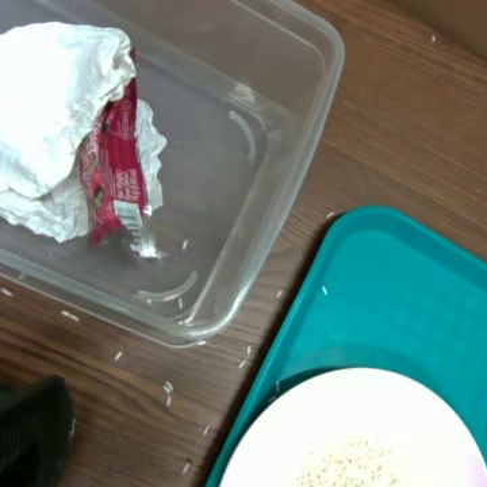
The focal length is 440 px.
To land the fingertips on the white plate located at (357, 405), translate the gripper 5.0cm right, 14.9cm down and 14.1cm forward.
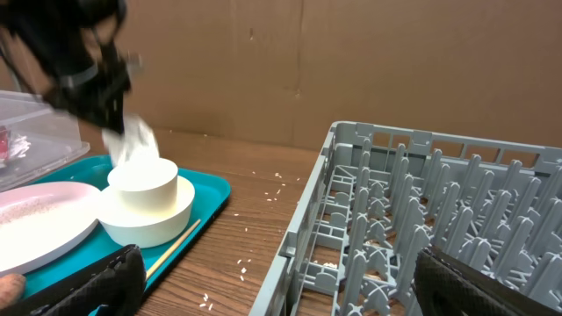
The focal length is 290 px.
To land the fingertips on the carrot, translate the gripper 24.7cm left, 15.2cm down and 11.7cm forward.
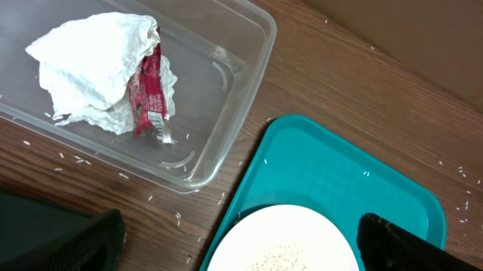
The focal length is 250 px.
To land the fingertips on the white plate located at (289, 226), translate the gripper 5.6cm right, 15.1cm down and 14.2cm forward.
